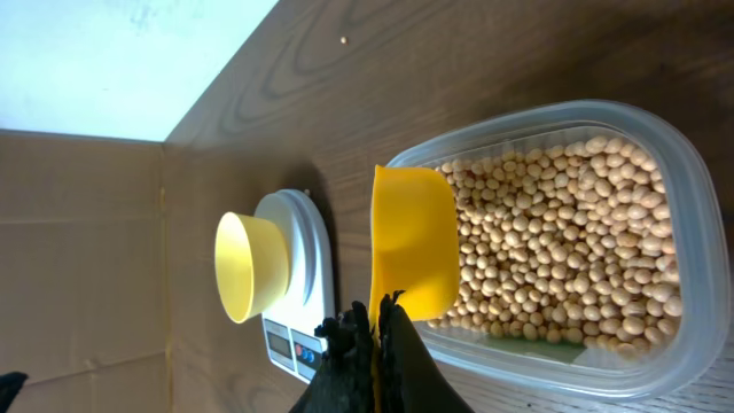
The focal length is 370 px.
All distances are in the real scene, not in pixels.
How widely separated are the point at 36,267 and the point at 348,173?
0.952 metres

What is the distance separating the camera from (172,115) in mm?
885

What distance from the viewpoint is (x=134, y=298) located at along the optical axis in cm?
101.2

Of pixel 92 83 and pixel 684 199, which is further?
pixel 92 83

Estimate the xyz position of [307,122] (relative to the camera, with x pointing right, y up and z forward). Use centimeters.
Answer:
(-6.6, 9.7, 44.0)

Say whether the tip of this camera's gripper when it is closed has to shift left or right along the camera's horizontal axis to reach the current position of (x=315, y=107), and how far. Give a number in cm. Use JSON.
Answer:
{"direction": "left", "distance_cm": 5.4}

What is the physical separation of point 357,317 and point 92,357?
1156mm

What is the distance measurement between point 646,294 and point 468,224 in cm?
8.2

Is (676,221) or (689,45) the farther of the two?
(689,45)

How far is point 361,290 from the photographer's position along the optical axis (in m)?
0.364

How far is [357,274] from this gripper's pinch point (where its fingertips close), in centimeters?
27.6

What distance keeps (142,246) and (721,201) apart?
117.7 cm

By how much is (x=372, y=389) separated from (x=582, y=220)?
0.479 feet

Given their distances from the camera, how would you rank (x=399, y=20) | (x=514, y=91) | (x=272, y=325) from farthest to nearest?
(x=272, y=325)
(x=399, y=20)
(x=514, y=91)

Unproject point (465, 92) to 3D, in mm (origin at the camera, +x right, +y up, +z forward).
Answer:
(73, 81, 268)

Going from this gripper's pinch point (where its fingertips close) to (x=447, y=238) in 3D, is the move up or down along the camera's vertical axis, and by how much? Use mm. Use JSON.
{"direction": "up", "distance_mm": 23}

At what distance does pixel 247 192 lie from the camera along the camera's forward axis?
1.932ft

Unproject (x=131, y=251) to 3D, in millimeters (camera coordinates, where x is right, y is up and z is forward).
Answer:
(-640, -131, 1020)

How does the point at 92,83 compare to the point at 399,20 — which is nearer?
the point at 399,20

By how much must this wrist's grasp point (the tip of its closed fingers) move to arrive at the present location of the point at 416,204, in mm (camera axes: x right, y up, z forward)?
(19, 35, 39)

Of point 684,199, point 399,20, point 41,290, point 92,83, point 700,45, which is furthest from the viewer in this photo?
point 41,290

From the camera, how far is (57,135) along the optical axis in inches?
37.34

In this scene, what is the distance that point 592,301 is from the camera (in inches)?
6.27

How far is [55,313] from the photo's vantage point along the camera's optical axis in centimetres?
90.7

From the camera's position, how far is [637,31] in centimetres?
18.7

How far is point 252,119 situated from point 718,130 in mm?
530

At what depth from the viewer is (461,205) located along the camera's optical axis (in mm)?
203
